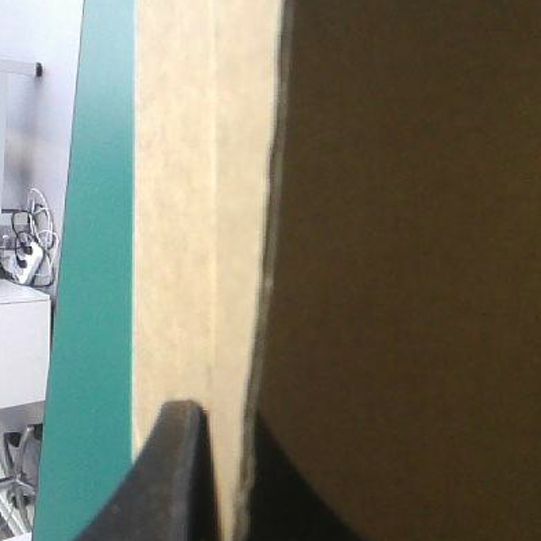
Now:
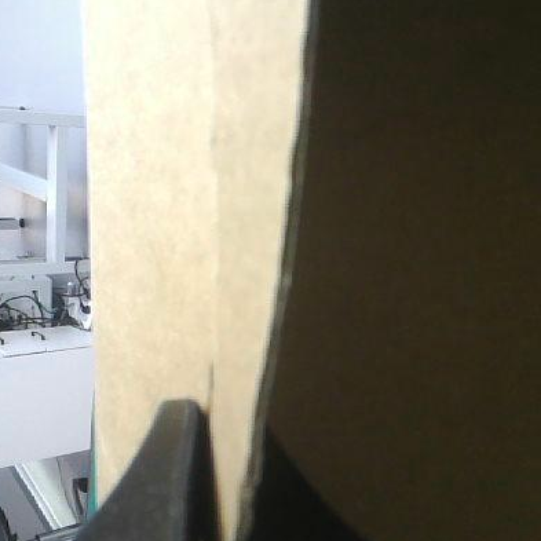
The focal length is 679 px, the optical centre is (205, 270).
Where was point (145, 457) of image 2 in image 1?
on the gripper
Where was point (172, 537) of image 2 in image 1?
on the gripper
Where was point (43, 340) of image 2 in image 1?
out of view
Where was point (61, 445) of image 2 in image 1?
out of view
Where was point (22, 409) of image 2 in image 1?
out of view
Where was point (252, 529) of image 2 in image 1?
on the gripper
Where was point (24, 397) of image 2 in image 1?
out of view
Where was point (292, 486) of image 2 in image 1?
on the gripper
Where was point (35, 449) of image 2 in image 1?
out of view
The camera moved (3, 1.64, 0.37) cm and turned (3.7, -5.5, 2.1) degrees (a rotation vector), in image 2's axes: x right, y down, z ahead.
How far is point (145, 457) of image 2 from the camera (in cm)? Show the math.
In image 1: it moves with the camera, so can't triangulate
Depth ≈ 9.5 cm
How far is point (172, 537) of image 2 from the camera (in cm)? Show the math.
In image 1: it moves with the camera, so can't triangulate
Depth ≈ 7.6 cm
